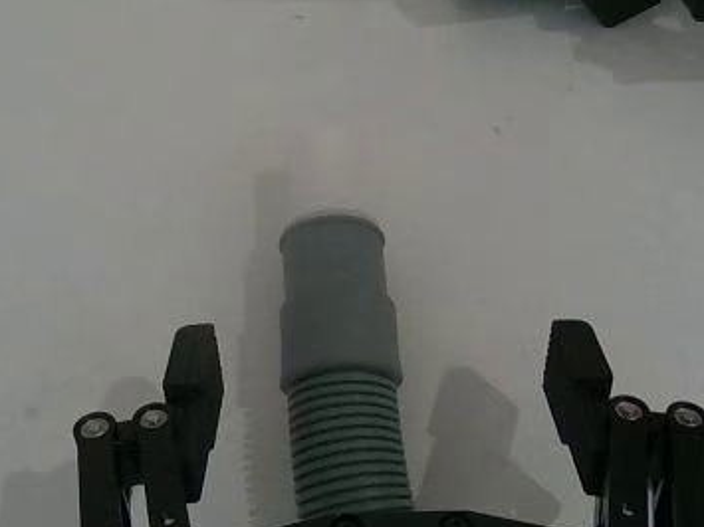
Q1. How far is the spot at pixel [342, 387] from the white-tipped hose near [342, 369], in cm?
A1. 0.4 centimetres

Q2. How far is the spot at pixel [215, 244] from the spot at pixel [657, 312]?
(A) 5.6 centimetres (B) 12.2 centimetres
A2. (B) 12.2 centimetres

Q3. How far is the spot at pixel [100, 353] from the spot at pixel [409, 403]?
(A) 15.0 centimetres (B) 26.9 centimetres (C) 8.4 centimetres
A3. (C) 8.4 centimetres

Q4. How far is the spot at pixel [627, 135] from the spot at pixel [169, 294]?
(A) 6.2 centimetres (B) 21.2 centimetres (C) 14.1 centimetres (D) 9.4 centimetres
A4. (C) 14.1 centimetres

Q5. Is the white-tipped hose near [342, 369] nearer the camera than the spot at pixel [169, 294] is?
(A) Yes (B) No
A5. (A) Yes

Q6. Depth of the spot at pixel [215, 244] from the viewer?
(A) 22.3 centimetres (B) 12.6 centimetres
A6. (A) 22.3 centimetres

